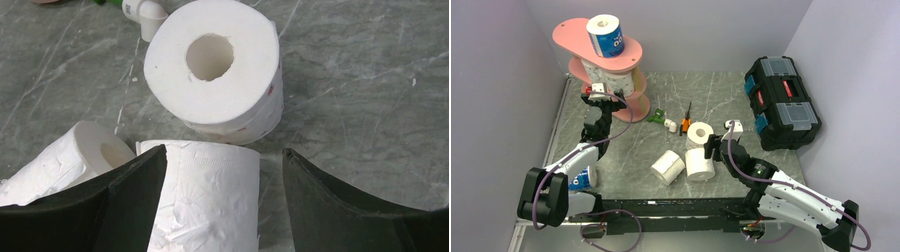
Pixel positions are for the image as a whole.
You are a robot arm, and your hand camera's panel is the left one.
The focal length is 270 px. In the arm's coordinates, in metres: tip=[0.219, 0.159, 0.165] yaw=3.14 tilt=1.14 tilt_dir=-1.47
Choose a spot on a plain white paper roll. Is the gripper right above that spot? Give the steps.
Plain white paper roll: pixel (203, 208)
Spot straight below the gripper: (247, 165)
Gap right in the image ≈ -0.028 m
Gap up in the image ≈ -0.033 m
Image right, in the arm's axes = (cos(yaw), sin(yaw)) = (cos(3.14), sin(3.14)) = (-1.000, 0.002)
Image up, in the arm's axes = (-sin(yaw), cos(yaw)) = (-0.002, -1.000)
Move = gap right * image right + gap up * image up = -0.028 * (-1.000, 0.002) + (-0.033) * (-0.002, -1.000) = (0.028, 0.033) m
Target = tip + move = (0.219, 0.159) + (0.028, 0.033) = (0.247, 0.192) m
Length of the move = sqrt(0.028^2 + 0.033^2) = 0.043 m
Lined up (within 0.02 m)? 0.043 >= 0.02, so no
